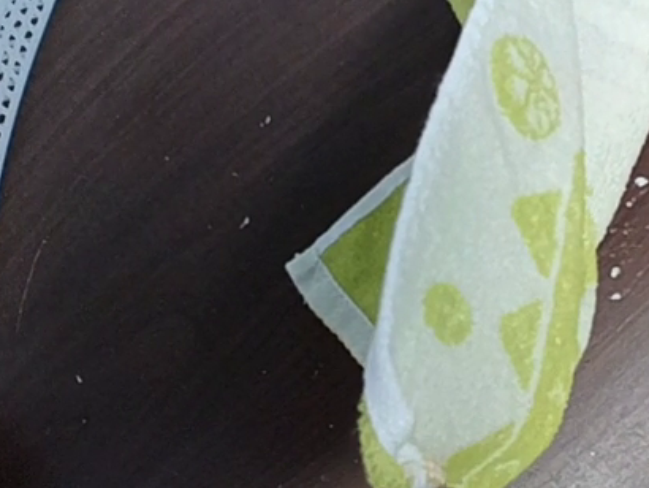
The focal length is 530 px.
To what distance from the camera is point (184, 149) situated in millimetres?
252

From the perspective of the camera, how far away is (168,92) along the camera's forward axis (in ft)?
0.853

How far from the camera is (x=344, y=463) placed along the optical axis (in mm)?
209

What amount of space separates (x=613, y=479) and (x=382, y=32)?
0.220 metres

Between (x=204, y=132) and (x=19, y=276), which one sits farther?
(x=19, y=276)

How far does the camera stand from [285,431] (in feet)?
0.713

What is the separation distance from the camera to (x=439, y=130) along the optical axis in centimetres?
11.4

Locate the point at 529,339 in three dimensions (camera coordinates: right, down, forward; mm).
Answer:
(52, 25, 128)

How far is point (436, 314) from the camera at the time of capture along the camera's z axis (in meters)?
0.105

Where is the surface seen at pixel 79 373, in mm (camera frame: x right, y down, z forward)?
(-127, 65, 251)

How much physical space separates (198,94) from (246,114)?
0.031 meters

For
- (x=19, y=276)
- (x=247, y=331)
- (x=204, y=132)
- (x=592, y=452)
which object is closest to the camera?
(x=592, y=452)

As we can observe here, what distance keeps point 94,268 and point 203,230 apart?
67 mm

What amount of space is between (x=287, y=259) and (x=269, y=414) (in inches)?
2.63

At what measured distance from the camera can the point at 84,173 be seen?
0.268 metres

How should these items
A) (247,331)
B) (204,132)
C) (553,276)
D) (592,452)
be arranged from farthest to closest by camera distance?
(204,132) > (247,331) > (592,452) > (553,276)

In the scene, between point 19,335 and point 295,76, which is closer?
point 295,76

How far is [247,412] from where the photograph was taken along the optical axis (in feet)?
0.733

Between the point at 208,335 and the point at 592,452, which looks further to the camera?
the point at 208,335

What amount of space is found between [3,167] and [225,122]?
0.158 m

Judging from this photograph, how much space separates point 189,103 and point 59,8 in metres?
0.143

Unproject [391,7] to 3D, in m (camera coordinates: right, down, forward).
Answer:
(0.029, -0.112, 0.233)

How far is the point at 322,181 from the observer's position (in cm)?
22.9
